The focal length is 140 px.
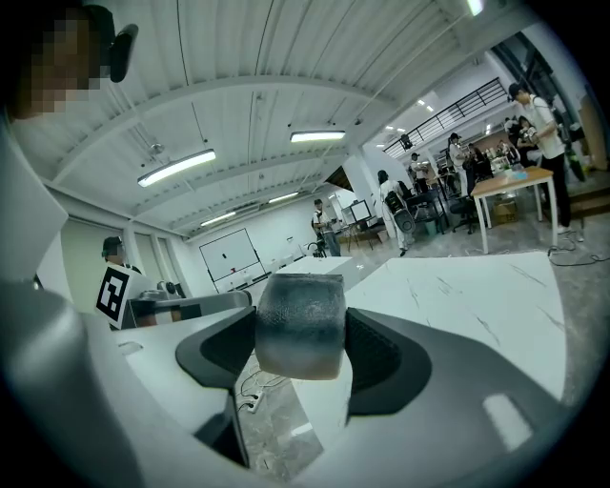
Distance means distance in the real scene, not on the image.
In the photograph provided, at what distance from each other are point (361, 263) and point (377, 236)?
1.460 meters

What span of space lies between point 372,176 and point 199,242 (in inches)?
238.94

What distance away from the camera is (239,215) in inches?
186.81

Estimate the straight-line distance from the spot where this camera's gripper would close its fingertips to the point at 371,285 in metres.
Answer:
0.586

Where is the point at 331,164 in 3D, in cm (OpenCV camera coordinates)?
(94.5, -255.0, 450.6)

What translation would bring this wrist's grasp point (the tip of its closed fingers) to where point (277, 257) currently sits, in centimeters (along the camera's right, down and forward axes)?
(-87.9, 57.3, 486.1)

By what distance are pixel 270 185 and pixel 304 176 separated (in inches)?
49.77

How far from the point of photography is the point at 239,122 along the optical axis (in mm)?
1667

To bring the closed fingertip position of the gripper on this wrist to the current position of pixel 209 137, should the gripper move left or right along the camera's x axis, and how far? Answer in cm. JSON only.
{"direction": "left", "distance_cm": 139.2}

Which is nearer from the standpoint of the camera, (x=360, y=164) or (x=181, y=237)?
(x=360, y=164)

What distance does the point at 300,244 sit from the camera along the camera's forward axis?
513.9 centimetres

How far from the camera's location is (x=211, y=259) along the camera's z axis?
3174 millimetres

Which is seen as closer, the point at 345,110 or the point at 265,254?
the point at 345,110

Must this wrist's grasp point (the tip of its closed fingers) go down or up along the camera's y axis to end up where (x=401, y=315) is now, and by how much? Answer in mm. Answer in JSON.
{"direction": "down", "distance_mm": 169}

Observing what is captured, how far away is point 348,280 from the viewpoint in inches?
63.66

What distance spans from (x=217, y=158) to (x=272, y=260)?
353.3 cm

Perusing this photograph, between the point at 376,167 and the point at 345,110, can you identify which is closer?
the point at 345,110

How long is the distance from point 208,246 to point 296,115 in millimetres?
3367

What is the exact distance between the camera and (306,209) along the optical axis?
520.3 cm

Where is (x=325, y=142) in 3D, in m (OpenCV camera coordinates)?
(0.554, -2.421, 3.171)

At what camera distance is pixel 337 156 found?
12.863 feet

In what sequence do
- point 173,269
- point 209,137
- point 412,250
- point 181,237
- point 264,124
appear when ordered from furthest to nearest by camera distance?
point 181,237, point 173,269, point 412,250, point 264,124, point 209,137

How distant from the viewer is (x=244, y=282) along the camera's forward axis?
5.212m

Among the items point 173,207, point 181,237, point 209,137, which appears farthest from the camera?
point 181,237

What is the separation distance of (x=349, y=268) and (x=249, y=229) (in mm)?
4015

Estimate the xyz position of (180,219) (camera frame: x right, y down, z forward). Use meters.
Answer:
(-3.829, -0.631, 3.699)

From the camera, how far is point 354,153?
358.7 cm
